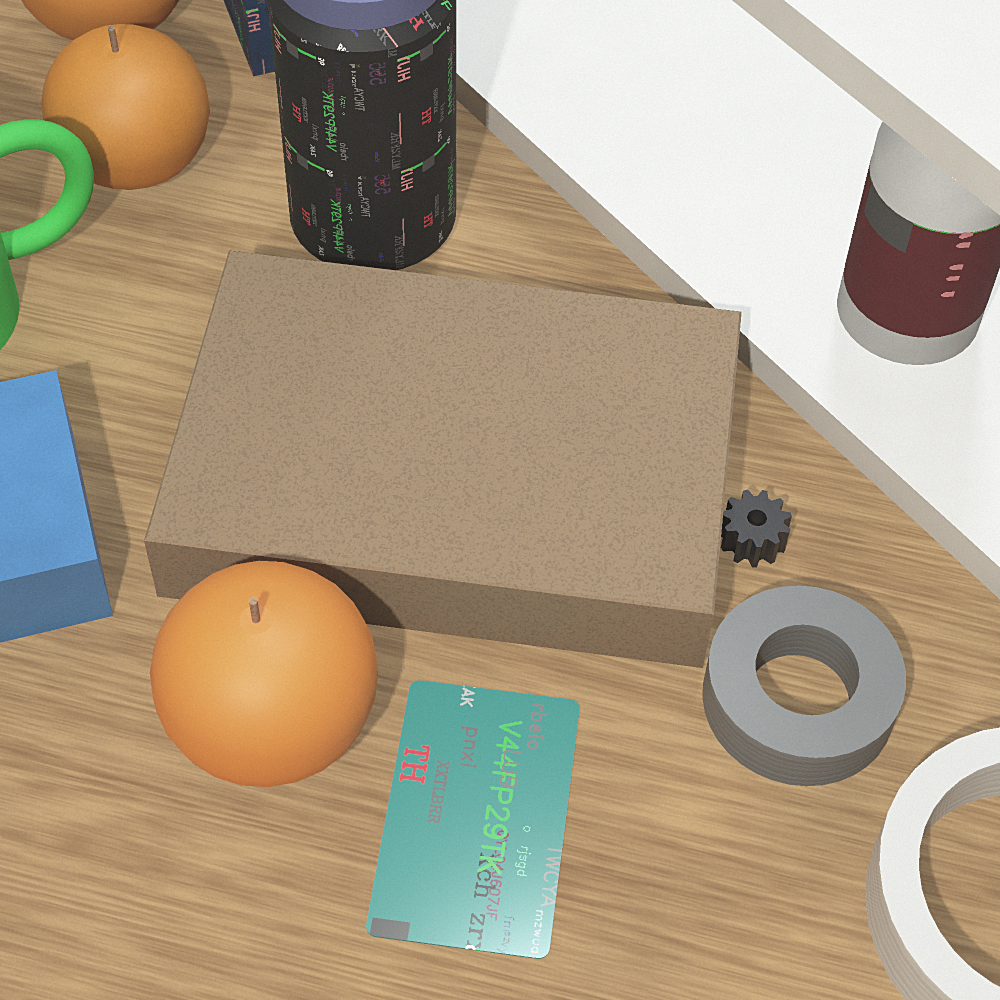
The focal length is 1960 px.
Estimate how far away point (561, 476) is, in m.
0.62
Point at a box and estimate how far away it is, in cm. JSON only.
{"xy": [459, 454], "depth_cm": 62.9}
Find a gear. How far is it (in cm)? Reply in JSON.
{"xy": [755, 528], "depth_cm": 64.2}
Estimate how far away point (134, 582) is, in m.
0.64
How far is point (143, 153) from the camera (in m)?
0.70
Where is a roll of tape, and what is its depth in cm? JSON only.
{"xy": [782, 730], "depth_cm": 59.2}
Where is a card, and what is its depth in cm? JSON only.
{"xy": [475, 820], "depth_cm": 59.3}
